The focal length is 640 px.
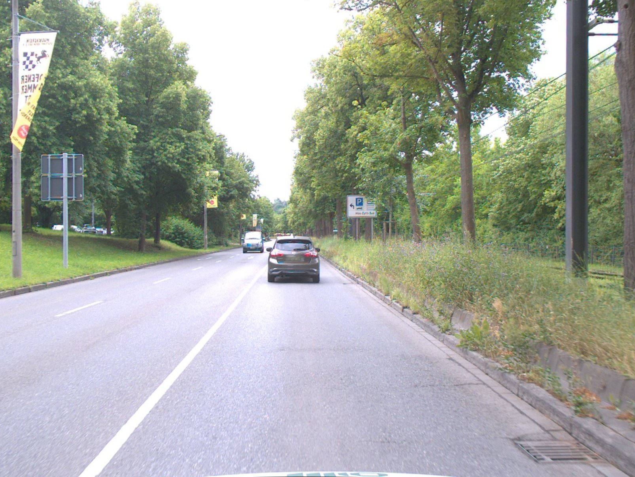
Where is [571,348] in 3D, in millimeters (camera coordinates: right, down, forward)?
(2425, 1003, 6177)

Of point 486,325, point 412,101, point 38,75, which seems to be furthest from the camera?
point 412,101

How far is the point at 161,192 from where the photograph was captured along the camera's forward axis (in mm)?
48107

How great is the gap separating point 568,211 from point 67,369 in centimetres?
1061

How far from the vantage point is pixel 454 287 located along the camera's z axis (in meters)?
10.9

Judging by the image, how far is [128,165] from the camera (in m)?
37.2

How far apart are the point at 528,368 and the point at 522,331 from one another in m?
0.55

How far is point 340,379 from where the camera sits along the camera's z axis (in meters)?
7.04

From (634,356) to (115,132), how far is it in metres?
35.0

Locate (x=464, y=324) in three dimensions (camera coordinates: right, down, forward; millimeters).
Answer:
(2299, 1273, 10065)

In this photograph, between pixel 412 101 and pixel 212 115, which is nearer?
pixel 412 101

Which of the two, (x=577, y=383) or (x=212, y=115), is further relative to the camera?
(x=212, y=115)

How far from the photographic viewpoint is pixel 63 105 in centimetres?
3251

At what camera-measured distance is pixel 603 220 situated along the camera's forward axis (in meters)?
39.5

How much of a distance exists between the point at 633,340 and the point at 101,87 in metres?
31.7

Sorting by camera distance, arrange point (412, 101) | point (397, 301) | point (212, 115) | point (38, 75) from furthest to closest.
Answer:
point (212, 115) → point (412, 101) → point (38, 75) → point (397, 301)

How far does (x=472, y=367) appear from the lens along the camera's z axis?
771 centimetres

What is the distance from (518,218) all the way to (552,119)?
1744 cm

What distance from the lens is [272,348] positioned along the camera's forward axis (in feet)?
29.0

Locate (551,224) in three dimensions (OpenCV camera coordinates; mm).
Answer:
(18263, -1059, 50406)

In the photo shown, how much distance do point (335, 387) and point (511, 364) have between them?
6.59 ft

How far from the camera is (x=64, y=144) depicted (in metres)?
33.1

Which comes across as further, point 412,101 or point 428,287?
point 412,101
